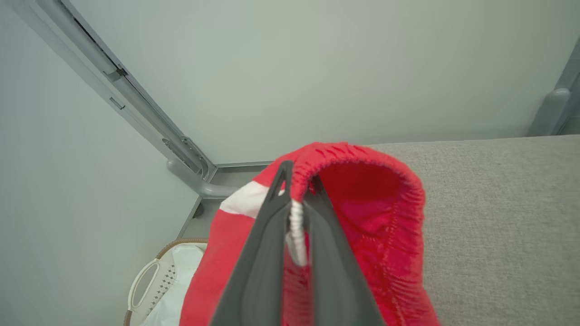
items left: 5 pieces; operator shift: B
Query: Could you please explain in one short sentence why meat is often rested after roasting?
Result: Resting helps the meat hold on to its juices when it is cut.
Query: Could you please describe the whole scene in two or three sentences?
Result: Two dark gripper fingers are at a red cloth with a white patch and a gathered edge. Behind it is a grey, fabric-like surface against a pale wall, with grey metal framing at the sides. Part of a pale basket with holes in it shows at the lower left.
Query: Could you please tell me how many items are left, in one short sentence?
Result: There are 5 pieces left.
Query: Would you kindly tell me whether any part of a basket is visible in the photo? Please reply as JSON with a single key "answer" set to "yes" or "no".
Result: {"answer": "yes"}
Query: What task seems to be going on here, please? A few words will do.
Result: Handling laundry
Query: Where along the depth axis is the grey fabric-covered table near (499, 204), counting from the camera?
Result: roughly 18.5 cm
